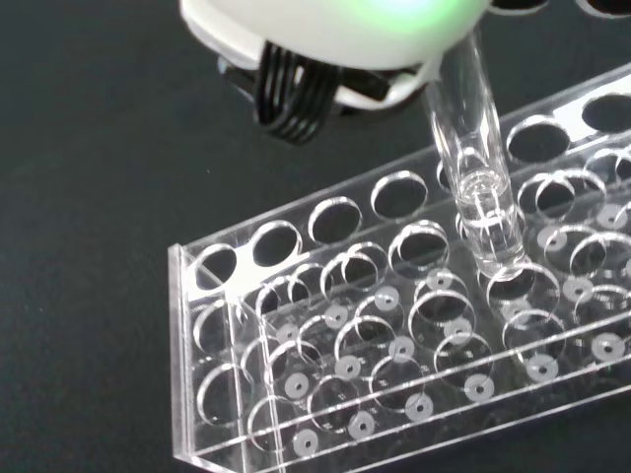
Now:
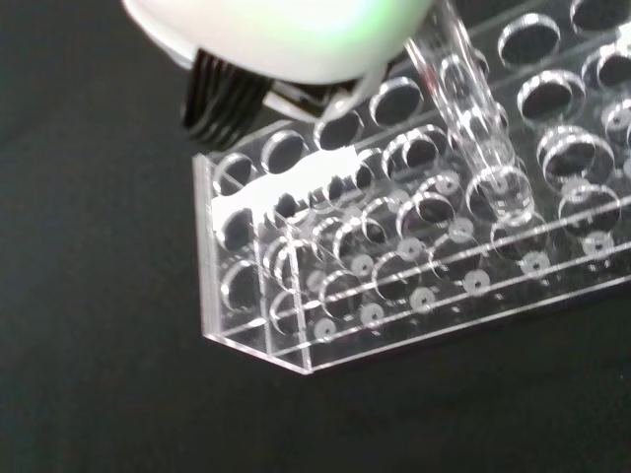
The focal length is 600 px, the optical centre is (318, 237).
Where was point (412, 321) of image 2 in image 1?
[402, 432]
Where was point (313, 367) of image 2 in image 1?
out of view
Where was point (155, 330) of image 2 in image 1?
[107, 438]
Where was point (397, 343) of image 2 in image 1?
[386, 457]
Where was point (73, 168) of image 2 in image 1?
[27, 254]
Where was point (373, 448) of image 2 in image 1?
out of view
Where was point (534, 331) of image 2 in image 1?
[537, 445]
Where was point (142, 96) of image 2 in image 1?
[109, 181]
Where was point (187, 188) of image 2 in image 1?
[153, 279]
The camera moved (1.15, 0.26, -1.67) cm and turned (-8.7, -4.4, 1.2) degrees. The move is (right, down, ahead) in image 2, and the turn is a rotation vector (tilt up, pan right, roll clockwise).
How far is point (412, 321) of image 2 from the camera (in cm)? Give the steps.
Same point in image 1: (402, 432)
Lens distortion: small
Corrected for the turn = (402, 432) rotated by (8.7, 4.4, -1.2) degrees = (449, 335)
Disparity in x = 449 - 412 = 37 px
Pixels from centre = 449 - 318 = 131 px
Depth = (focal length · move right - pixels from centre · move ahead) / disparity = (600 · 1.15 - 131 · (-1.67)) / 37 = (690 - (-218.77)) / 37 = 908.77 / 37 = 24.6 cm
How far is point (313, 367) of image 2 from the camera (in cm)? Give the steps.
Same point in image 1: out of view, so can't triangulate
Depth ≈ 26.6 cm
